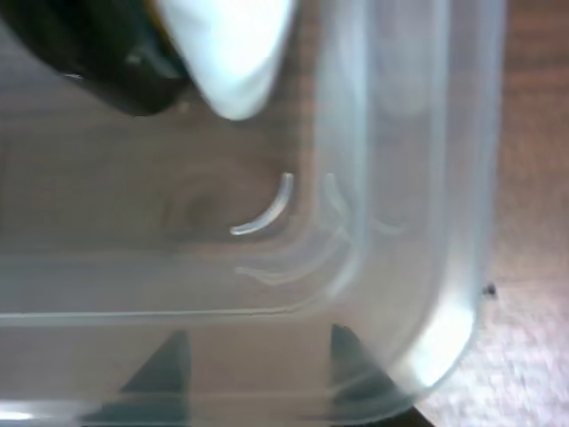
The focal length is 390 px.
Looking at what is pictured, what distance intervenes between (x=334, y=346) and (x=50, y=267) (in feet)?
0.395

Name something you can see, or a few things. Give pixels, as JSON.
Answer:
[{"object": "clear wall", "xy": [390, 237]}, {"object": "dark bottle", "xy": [101, 53]}]

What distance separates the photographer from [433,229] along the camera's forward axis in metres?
0.158

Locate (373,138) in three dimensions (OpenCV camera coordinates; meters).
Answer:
(0.034, -0.029, 0.152)

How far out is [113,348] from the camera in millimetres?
151

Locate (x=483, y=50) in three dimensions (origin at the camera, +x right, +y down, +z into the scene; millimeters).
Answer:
(74, -61, 152)

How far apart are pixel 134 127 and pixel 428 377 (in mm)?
155

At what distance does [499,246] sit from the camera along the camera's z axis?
6.28 inches

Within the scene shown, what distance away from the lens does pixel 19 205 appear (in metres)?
0.144

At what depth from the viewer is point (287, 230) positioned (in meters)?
0.152

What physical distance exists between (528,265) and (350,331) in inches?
2.93

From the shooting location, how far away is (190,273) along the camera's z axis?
0.150 meters

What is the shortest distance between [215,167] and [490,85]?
0.358 ft

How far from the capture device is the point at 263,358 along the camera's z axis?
15.8cm

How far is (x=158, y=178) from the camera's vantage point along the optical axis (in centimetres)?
14.7
